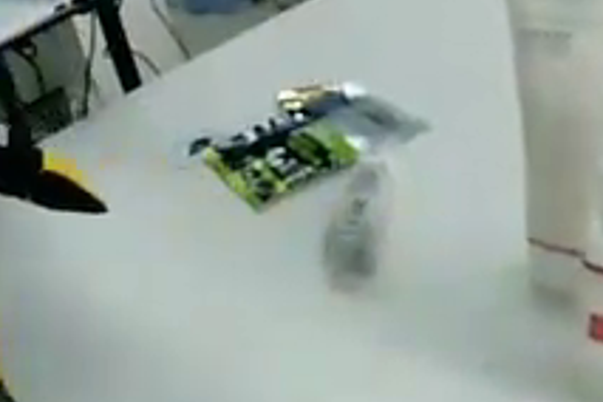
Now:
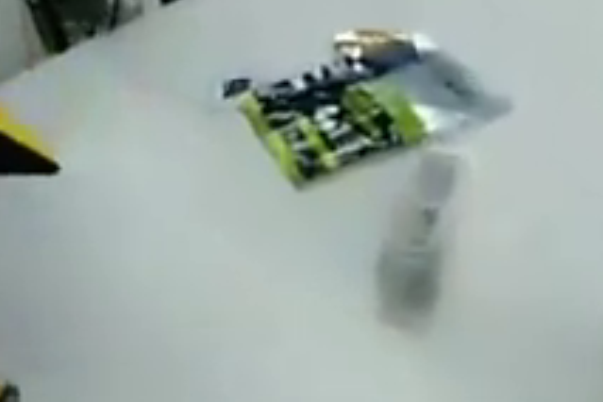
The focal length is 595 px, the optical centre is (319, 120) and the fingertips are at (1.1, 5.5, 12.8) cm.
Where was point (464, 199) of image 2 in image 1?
[388, 193]
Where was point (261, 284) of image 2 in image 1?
[234, 282]
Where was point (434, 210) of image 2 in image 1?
[363, 200]
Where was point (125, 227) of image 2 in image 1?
[118, 260]
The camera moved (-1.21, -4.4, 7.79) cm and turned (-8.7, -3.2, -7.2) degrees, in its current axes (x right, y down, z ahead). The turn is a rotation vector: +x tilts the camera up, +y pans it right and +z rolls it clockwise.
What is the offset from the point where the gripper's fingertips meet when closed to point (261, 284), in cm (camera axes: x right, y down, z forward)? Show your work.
Same point in image 1: (234, 282)
Lens distortion: small
With the camera's turn undone = (234, 282) rotated by (8.7, 3.2, 7.2) degrees = (256, 178)
Disparity in y = 178 - 284 = -106 px
Pixels from centre = 178 - 120 = 58 px
Depth = (focal length * move down - pixels from centre * move ahead) / disparity = (595 * (-4.4) - 58 * 7.79) / (-106) = (-2618 - 451.82) / (-106) = -3069.82 / (-106) = 29.0 cm
Right of the camera ~ -2.9 cm
Down from the camera ~ 8.3 cm
Offset = (right, down, depth) - fingertips = (-2.9, 8.3, 29.0) - (1.1, 5.5, 12.8) = (-4.0, 2.8, 16.2) cm
If I closed now, would that point be between the fingertips? no
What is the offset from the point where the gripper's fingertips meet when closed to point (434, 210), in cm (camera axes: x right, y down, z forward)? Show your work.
Same point in image 1: (363, 200)
Lens distortion: small
With the camera's turn undone = (363, 200) rotated by (8.7, 3.2, 7.2) degrees = (391, 117)
Disparity in y = 117 - 210 = -93 px
Pixels from centre = 117 - 120 = -3 px
Depth = (focal length * move down - pixels from centre * move ahead) / disparity = (595 * (-4.4) - (-3) * 7.79) / (-93) = (-2618 - (-23.37)) / (-93) = -2594.63 / (-93) = 27.9 cm
Right of the camera ~ 5.5 cm
Down from the camera ~ 4.4 cm
Offset = (right, down, depth) - fingertips = (5.5, 4.4, 27.9) - (1.1, 5.5, 12.8) = (4.4, -1.1, 15.1) cm
If I closed now, would that point be between the fingertips? no
